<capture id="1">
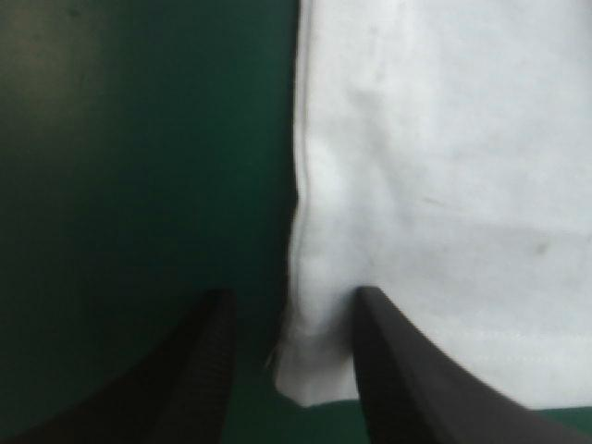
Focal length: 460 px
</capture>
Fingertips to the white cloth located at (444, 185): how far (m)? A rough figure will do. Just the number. 0.05
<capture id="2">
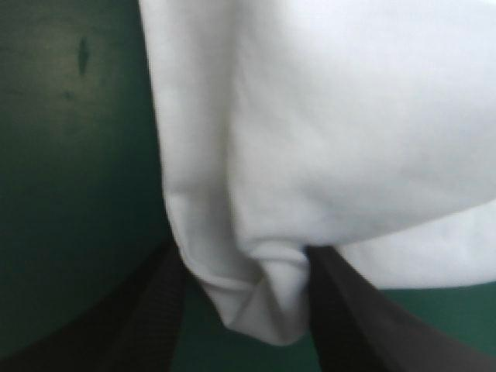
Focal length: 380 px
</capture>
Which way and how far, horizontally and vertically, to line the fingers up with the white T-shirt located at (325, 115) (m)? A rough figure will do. 0.02 right, 0.05 up
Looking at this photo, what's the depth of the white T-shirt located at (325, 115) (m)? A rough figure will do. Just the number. 0.09
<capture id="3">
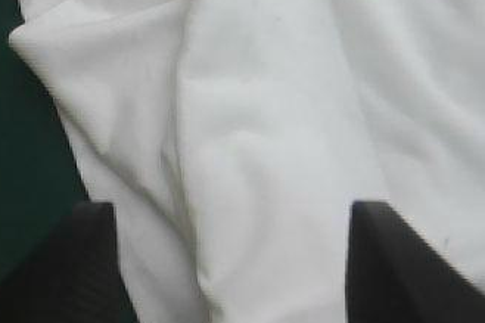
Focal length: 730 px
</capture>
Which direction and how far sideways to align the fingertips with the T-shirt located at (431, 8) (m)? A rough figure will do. 0.09 right
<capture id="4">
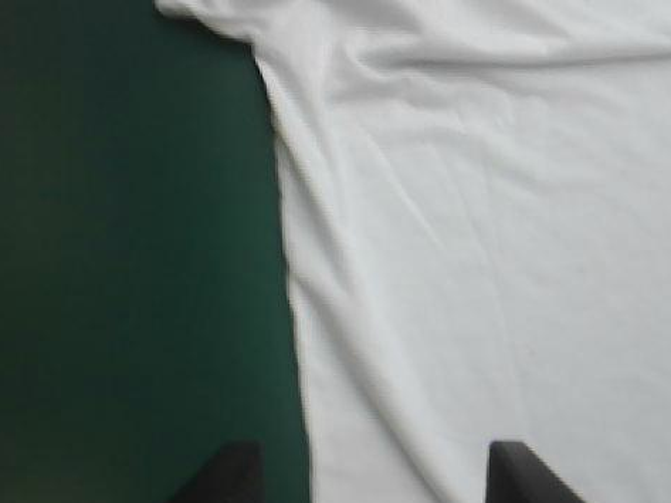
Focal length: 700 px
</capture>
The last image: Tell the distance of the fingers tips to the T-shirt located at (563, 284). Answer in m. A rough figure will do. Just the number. 0.28
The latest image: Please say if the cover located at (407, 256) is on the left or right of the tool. right
